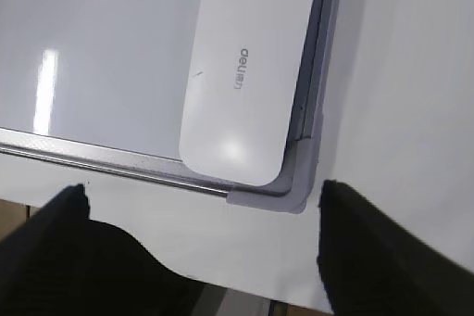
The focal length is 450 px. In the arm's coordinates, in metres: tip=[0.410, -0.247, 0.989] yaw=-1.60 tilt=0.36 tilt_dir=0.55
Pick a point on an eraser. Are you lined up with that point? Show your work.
Eraser: at (248, 64)
Where the gripper would land: (247, 130)
Gap right in the image: about 0.001 m
Gap up in the image: about 0.038 m
Image right, in the arm's axes = (cos(yaw), sin(yaw)) = (cos(-1.60), sin(-1.60)) = (-0.029, -1.000)
Image up, in the arm's axes = (-sin(yaw), cos(yaw)) = (1.000, -0.029)
Move = gap right * image right + gap up * image up = 0.001 * (-0.029, -1.000) + 0.038 * (1.000, -0.029) = (0.038, -0.002) m
Goal = tip + move = (0.410, -0.247) + (0.038, -0.002) = (0.448, -0.249) m
Distance to move = sqrt(0.038^2 + (-0.002)^2) = 0.038 m
Lined up (within 0.02 m)? 0.038 >= 0.02, so no
